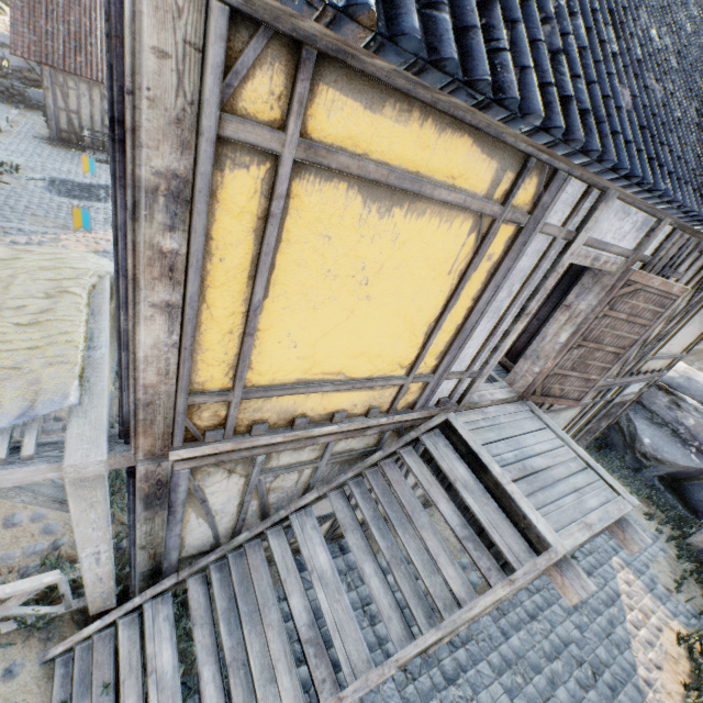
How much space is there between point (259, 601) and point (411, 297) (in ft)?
11.2

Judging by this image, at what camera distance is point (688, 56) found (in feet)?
13.2

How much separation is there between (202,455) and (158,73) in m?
2.56

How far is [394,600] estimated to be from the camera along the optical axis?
3391mm

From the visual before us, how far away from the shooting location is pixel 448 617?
10.4 feet

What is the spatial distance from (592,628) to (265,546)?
19.4 feet

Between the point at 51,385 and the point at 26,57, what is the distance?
1983 centimetres

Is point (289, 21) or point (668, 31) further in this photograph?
point (668, 31)

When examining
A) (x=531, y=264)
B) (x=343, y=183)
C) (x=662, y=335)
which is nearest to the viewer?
(x=343, y=183)

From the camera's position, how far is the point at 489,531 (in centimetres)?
350

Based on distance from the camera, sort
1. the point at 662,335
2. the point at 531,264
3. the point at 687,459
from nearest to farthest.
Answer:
1. the point at 531,264
2. the point at 662,335
3. the point at 687,459

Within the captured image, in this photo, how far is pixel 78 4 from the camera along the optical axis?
1545 cm

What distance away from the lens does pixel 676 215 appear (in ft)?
9.48

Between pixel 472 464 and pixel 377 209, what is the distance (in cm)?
307

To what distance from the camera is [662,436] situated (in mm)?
9891

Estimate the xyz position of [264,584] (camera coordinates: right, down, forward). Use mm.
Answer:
(-925, 2473, 3725)

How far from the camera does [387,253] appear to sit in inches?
99.7

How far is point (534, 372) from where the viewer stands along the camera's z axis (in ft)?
16.8

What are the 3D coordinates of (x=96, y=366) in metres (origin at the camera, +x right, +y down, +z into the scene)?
(-2.35, 0.14, 3.23)

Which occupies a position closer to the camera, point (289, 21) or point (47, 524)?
point (289, 21)

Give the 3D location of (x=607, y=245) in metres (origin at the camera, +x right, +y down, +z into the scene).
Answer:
(2.73, -1.13, 3.75)

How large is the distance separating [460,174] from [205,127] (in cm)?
162

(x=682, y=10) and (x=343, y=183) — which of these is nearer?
(x=343, y=183)
